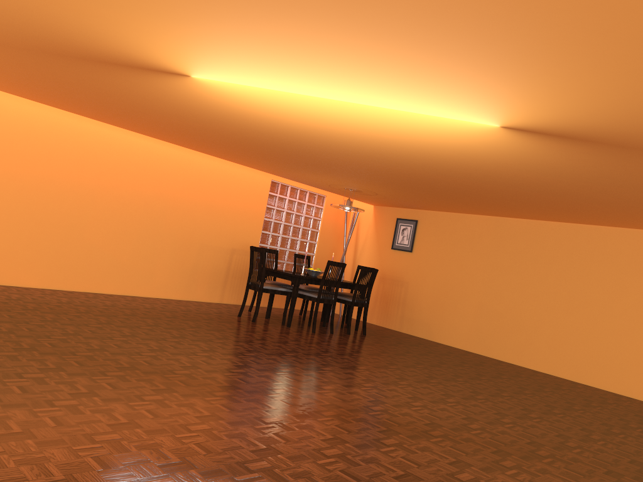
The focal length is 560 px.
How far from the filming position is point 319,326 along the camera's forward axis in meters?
6.63

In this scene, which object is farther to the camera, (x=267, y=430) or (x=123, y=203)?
(x=123, y=203)

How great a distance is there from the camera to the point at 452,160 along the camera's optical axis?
4165mm

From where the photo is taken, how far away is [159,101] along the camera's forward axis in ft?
13.1

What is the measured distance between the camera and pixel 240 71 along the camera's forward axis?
293cm

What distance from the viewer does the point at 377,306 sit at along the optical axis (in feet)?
26.3

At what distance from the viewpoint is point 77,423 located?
2.23 m

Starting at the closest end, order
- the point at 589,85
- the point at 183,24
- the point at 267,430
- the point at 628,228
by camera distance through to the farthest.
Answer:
the point at 589,85 → the point at 183,24 → the point at 267,430 → the point at 628,228

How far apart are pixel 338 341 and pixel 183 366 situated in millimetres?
2514

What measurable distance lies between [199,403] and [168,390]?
22cm

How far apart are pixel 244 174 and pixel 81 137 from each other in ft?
6.82

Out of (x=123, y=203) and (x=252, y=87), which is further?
(x=123, y=203)

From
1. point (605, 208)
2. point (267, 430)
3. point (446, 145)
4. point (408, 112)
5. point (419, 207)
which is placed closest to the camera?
point (267, 430)

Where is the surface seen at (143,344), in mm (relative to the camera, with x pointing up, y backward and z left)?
(-723, -3876, 1239)

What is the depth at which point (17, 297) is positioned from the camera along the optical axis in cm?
483

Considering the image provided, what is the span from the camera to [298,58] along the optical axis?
8.40 ft

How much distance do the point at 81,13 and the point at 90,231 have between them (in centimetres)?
370

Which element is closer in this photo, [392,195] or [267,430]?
[267,430]

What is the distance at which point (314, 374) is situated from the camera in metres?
3.96

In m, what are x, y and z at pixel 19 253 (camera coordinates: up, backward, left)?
(-0.12, -5.38, 2.92)

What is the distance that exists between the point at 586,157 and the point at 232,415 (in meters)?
2.52

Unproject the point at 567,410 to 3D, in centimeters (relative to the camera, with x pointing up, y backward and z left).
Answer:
(-133, -435, -192)

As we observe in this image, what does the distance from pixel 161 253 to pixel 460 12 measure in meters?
5.22
